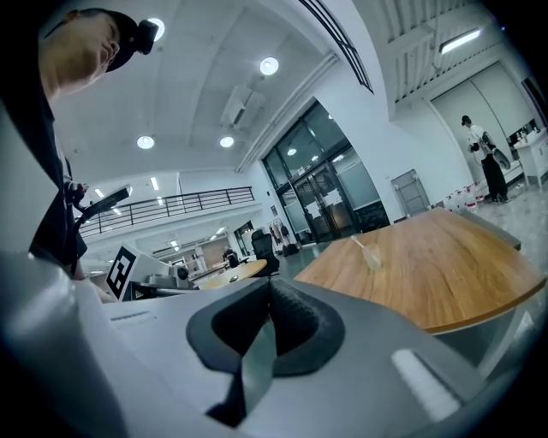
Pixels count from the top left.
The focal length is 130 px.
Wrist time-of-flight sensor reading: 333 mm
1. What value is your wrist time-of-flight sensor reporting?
The wrist time-of-flight sensor is reporting 333 mm.
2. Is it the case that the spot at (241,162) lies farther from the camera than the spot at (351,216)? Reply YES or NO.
YES
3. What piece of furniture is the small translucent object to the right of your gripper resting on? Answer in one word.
Table
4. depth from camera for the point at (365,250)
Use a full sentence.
The camera is separated from the point at (365,250) by 49 centimeters.
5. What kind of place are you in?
A large indoor workspace
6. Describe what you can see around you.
Your gripper is at the bottom of a wide fisheye view of a large, bright indoor space with white walls and a high ceiling with round lights. A wood-topped table with a small translucent object on it is to the right, and a person in a dark cap leans in at the upper left. Further back there are glass doors, a railing, and another person standing at the far right.
